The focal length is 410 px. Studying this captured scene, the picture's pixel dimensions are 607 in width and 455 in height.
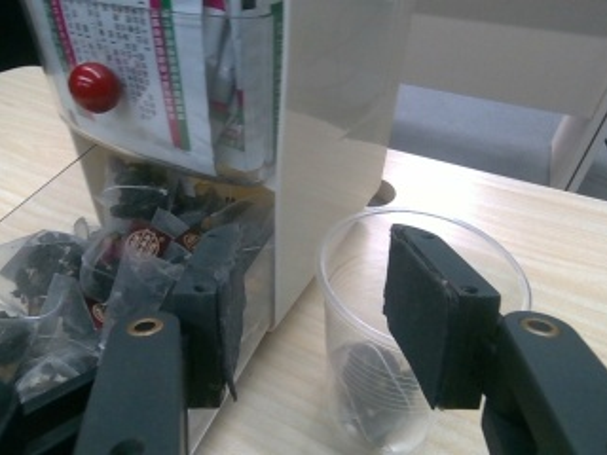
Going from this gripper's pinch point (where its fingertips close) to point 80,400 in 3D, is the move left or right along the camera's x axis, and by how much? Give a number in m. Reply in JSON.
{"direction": "left", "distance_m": 0.037}

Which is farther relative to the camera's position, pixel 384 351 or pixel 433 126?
pixel 433 126

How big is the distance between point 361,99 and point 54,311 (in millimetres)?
176

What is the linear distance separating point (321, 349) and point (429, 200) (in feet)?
0.576

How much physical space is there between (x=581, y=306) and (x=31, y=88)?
606 mm

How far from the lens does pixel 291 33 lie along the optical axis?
0.123 m

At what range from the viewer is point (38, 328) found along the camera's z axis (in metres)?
0.174

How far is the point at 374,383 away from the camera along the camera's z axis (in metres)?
0.150

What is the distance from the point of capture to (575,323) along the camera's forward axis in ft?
0.818

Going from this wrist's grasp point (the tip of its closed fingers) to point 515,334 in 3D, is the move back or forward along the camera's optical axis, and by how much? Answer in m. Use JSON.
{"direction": "back", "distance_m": 0.045}

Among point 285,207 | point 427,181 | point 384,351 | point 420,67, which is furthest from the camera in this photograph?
point 420,67

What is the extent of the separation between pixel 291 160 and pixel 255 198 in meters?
0.055

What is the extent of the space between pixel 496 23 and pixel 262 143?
133.3cm

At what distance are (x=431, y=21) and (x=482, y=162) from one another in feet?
1.954

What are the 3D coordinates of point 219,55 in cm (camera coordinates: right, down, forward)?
(-2.7, -5.5, 13.0)

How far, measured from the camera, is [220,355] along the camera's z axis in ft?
0.245

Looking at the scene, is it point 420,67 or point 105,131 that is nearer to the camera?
point 105,131

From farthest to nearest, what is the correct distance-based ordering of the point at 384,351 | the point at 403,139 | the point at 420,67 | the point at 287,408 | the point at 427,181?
the point at 403,139 > the point at 420,67 > the point at 427,181 > the point at 287,408 > the point at 384,351

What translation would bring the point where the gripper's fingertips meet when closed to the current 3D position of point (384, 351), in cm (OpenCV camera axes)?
(2.3, 3.2, 1.7)

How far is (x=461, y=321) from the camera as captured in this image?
0.245 feet

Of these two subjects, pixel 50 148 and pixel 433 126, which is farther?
pixel 433 126

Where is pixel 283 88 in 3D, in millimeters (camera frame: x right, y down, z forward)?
(-7, -45, 132)

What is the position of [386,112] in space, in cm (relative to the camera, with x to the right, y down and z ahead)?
(5.1, -7.2, 26.1)

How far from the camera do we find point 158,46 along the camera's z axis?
13.0 cm

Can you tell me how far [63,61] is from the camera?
0.157m

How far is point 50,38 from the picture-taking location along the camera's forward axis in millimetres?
155

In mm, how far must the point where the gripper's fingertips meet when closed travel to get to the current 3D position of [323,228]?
112
